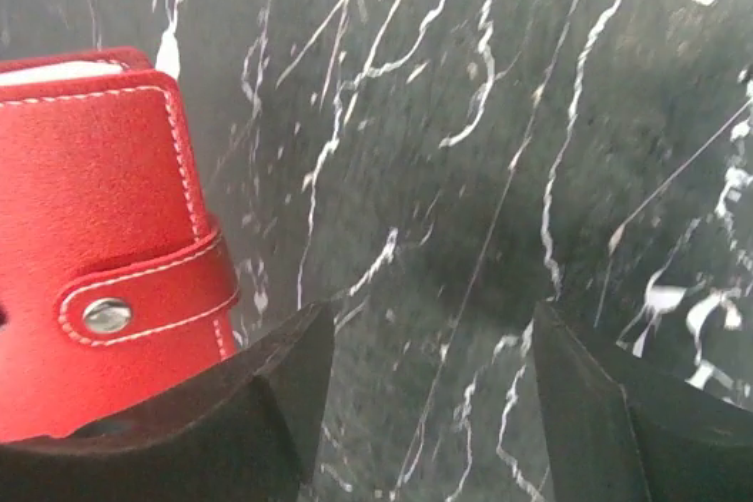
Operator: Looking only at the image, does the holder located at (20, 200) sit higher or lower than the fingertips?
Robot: higher
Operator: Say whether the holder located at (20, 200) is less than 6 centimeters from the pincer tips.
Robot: no
